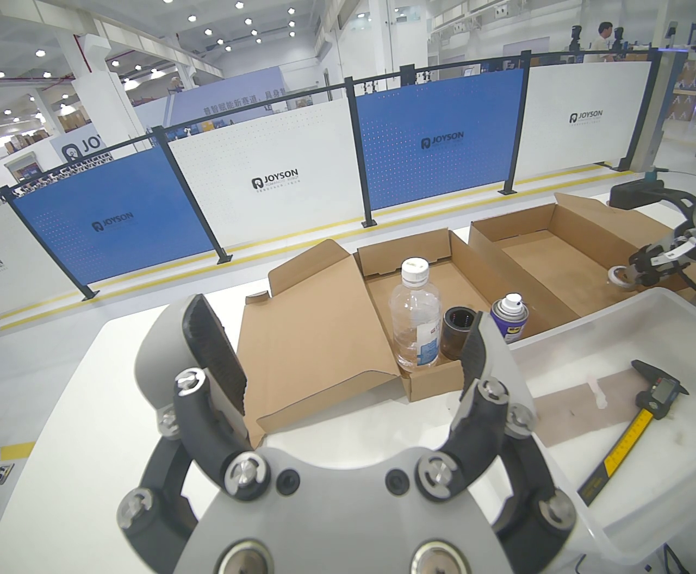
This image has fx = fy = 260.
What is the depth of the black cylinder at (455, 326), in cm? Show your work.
Actual size ≈ 7.8 cm
Opposite edges: (444, 355), (463, 307)
Apparent size = √((463 - 444)² + (355 - 307)²) = 52 px
Depth = focal length · actual size / apparent size = 260 · 7.8 / 52 = 39.0 cm
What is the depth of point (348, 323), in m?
0.419
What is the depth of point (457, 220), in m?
2.247
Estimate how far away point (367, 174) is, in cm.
231.0
